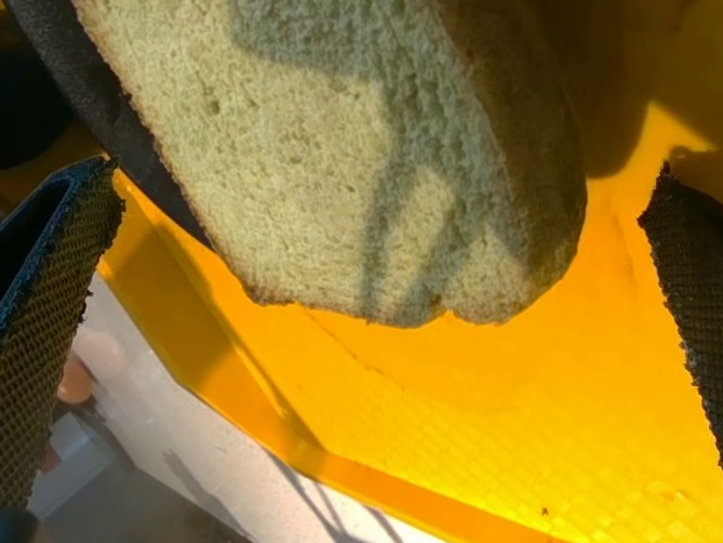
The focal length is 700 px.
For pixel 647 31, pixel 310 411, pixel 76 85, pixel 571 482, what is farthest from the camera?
pixel 310 411

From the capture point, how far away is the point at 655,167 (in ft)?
0.40

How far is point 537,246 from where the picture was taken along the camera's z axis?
0.11 metres

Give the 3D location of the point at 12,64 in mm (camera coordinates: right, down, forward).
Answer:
(-127, -75, 240)

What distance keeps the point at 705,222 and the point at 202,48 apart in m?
0.10

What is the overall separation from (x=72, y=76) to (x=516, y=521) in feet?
0.72

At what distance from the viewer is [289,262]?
175 mm

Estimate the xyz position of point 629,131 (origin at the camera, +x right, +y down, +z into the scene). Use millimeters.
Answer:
(46, -24, 121)

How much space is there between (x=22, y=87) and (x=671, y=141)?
0.22 meters

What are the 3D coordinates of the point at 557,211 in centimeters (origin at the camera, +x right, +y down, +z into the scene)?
(2.9, -0.9, 10.7)

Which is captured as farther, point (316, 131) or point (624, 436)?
point (624, 436)

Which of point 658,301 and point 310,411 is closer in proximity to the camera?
point 658,301

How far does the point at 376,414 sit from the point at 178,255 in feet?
0.42

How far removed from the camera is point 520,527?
24.3cm

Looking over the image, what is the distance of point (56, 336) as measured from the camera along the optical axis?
0.10 meters

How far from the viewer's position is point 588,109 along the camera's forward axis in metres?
0.12

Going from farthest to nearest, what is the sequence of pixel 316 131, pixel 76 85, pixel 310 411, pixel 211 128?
1. pixel 310 411
2. pixel 76 85
3. pixel 211 128
4. pixel 316 131

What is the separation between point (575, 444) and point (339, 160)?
0.356ft

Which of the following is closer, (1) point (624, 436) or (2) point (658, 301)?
(2) point (658, 301)

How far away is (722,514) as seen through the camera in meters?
0.17

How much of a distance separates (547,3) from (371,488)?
0.795 ft

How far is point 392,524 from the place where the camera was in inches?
13.43

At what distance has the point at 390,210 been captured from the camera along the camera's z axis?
0.13 m
